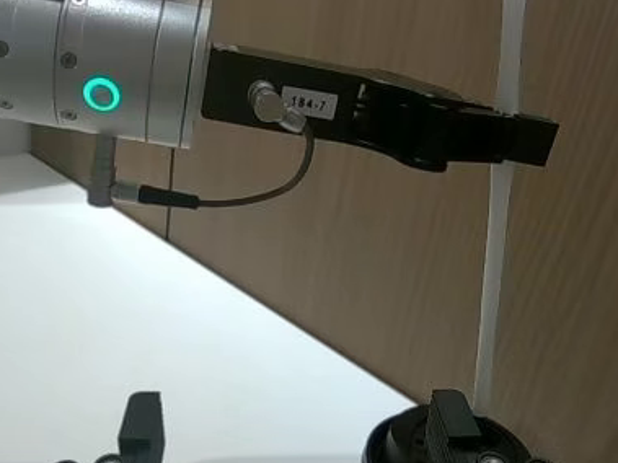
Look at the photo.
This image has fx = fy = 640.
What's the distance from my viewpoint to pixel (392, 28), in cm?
47.9
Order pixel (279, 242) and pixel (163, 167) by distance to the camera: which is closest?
pixel (279, 242)
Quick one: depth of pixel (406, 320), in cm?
51.8
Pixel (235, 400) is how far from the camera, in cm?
48.9
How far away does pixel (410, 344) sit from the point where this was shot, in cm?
52.0
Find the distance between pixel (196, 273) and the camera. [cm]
66.4
